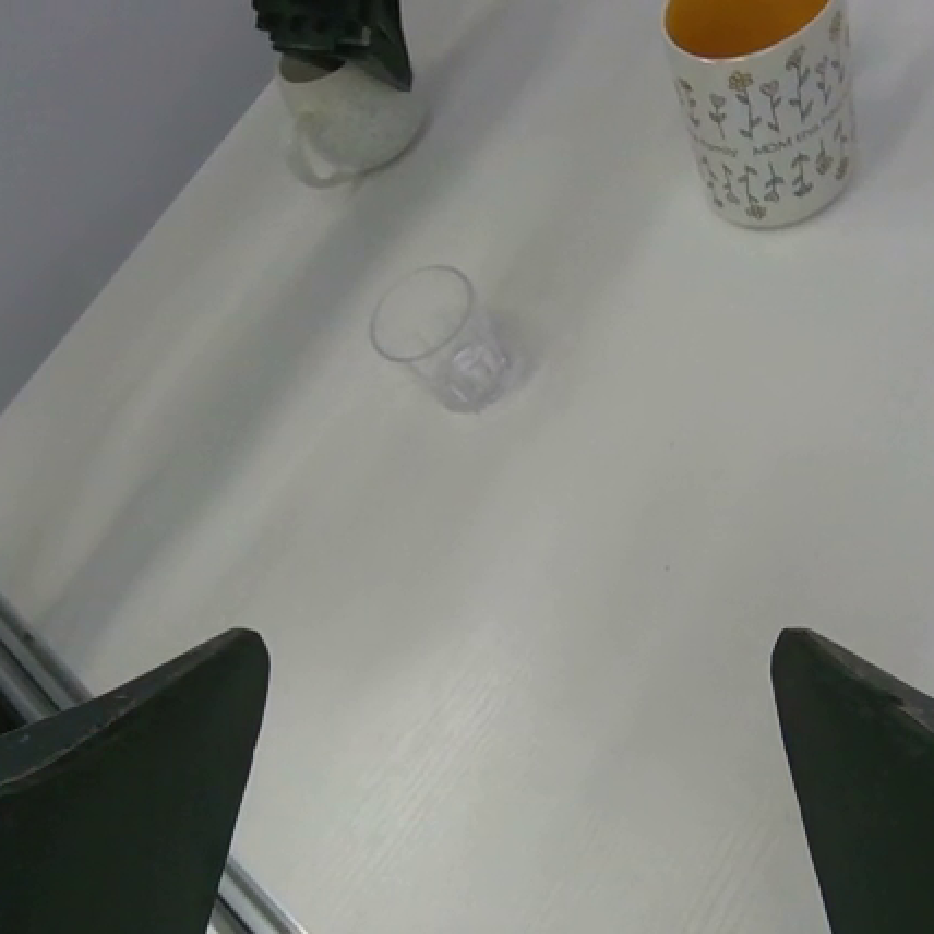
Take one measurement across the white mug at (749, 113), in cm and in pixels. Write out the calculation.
Physical span ≈ 8.7 cm
Endpoints: (684, 113), (852, 113)
Span in pixels = 852 - 684 = 168 px
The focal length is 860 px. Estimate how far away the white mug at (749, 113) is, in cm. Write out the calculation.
Distance from the camera = focal length * physical span / span in pixels = 860 * 8.7 / 168 = 44.5 cm
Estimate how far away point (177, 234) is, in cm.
71.9
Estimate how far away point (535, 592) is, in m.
0.453
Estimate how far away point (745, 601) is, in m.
0.409
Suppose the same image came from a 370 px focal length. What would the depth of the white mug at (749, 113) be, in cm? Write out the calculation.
Distance from the camera = focal length * physical span / span in pixels = 370 * 8.7 / 168 = 19.2 cm
